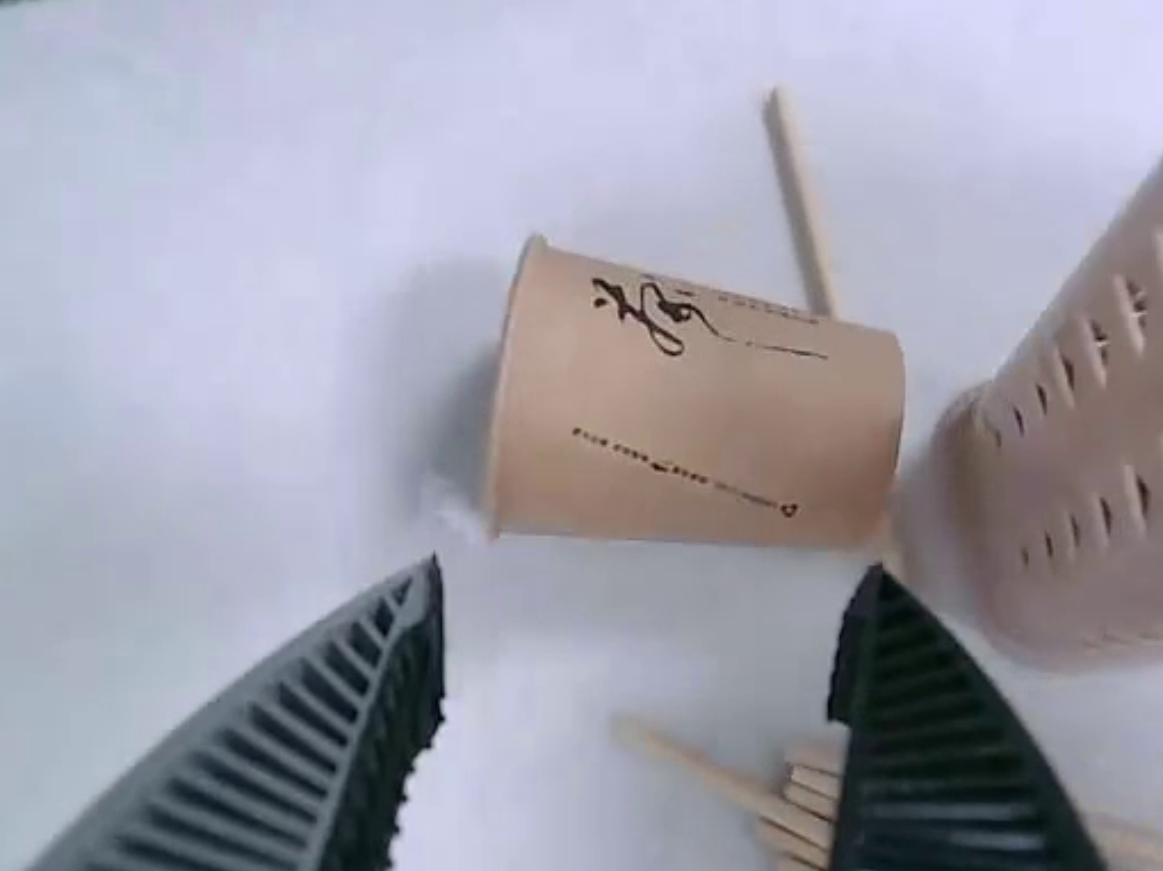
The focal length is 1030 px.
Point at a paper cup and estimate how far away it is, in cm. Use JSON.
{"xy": [669, 406], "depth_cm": 20.2}
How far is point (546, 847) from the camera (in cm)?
23.3
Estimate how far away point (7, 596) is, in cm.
26.3
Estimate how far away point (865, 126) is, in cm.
26.2
